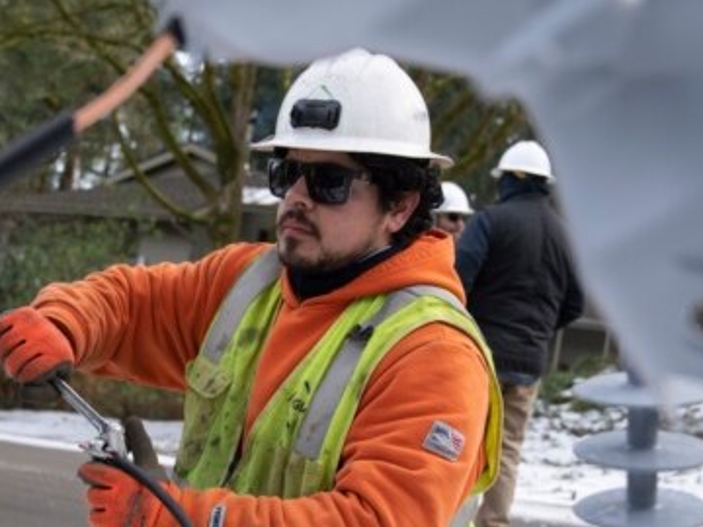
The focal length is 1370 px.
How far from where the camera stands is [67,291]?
2876mm

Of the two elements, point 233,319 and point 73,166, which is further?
point 73,166

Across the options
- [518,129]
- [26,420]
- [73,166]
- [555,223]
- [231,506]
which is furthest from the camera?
[73,166]

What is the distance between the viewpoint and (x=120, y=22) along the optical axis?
15597 mm

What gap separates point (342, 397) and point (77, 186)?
30.0 meters

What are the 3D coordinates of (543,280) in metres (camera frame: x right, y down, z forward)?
(0.93, 0.08, 6.68)

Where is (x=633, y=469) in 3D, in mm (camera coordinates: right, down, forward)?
(269, 196, 1321)

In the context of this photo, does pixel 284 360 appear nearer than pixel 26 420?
Yes

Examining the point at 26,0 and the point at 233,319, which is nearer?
the point at 233,319

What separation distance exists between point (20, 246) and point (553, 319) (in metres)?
9.86

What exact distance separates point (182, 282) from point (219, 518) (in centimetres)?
87

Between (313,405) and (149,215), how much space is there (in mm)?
18501

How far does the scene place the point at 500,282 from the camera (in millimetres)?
6663

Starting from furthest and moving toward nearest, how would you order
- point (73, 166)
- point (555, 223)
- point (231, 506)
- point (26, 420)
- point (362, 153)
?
point (73, 166), point (26, 420), point (555, 223), point (362, 153), point (231, 506)

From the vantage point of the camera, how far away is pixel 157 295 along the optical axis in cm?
307

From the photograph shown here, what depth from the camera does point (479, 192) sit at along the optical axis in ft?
64.4

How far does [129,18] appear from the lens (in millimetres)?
15549

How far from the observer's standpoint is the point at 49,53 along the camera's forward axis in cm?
1693

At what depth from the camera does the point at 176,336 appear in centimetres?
311

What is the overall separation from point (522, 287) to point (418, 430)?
14.1 feet

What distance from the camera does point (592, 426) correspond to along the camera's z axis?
1383cm

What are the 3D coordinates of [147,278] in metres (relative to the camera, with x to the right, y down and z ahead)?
(-0.46, 0.03, 3.07)

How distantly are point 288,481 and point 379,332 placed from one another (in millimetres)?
324
